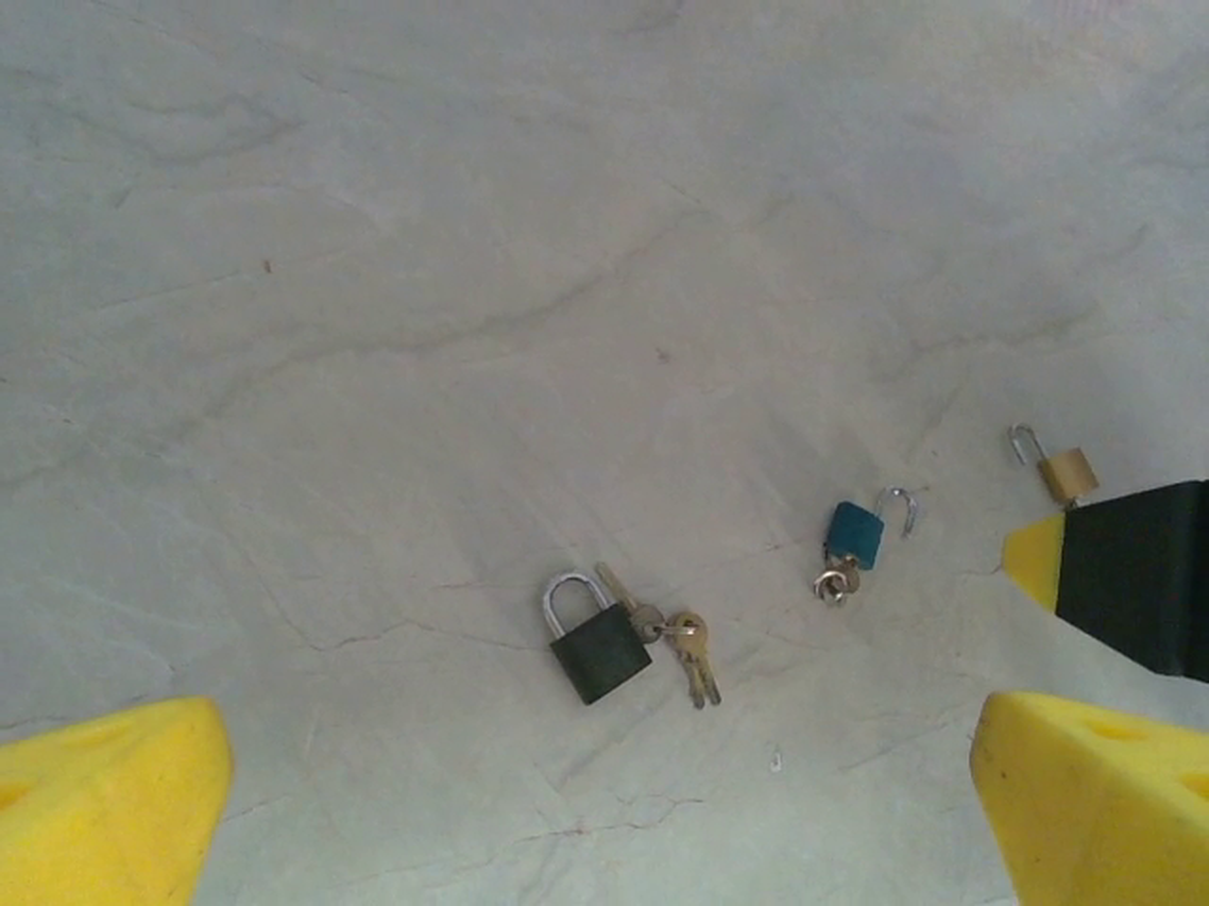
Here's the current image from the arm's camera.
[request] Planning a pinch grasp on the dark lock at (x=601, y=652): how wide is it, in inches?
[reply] Somewhere near 1.3 inches.
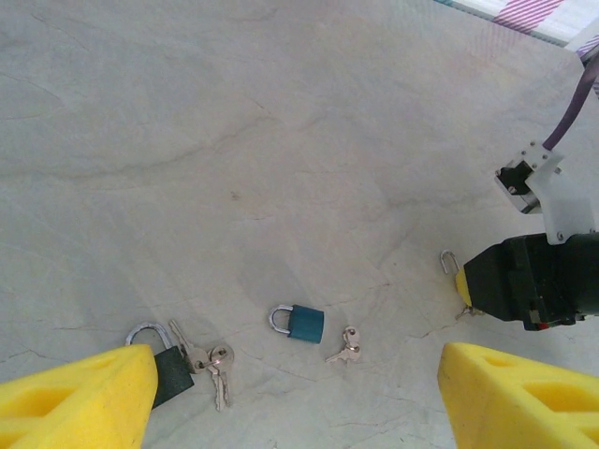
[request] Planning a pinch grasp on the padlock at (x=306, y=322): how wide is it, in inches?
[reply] Somewhere near 0.9 inches.
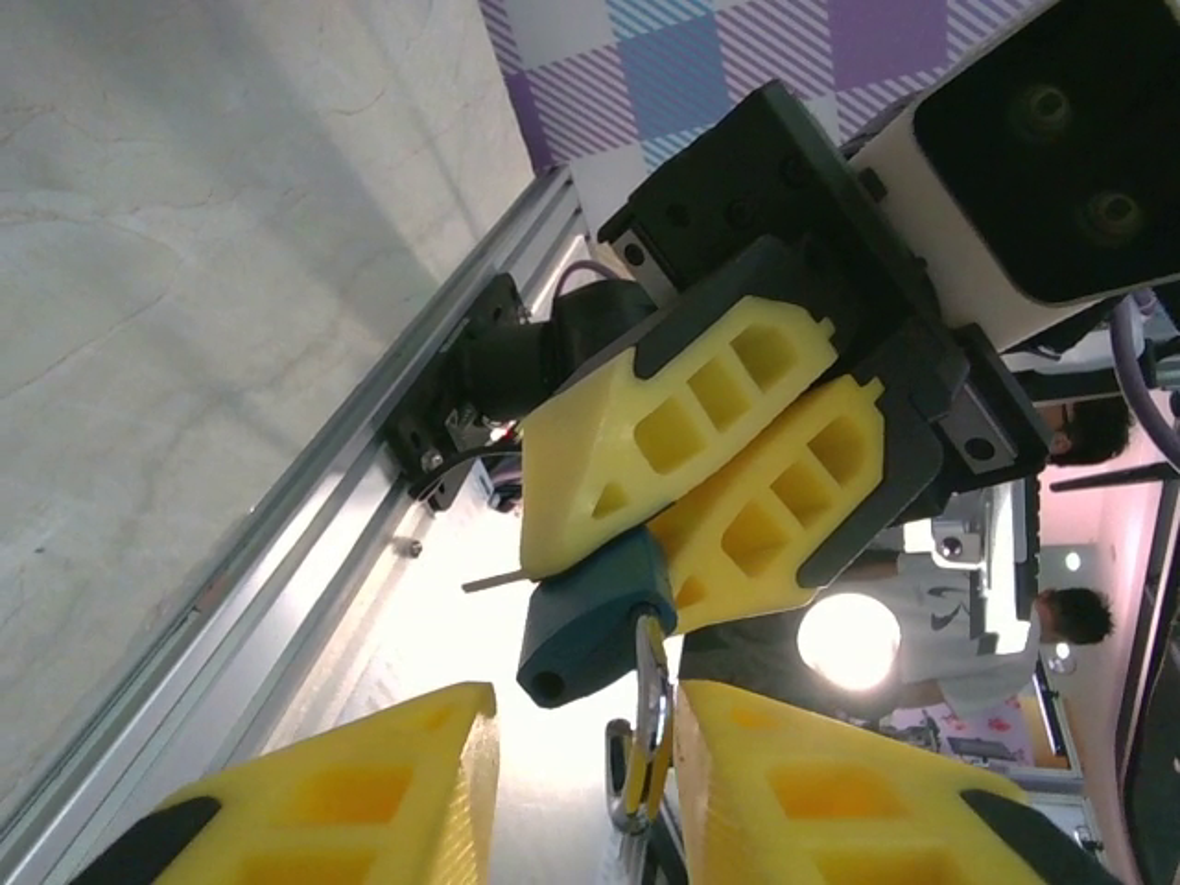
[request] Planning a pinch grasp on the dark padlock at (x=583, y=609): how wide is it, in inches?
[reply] Somewhere near 1.0 inches.
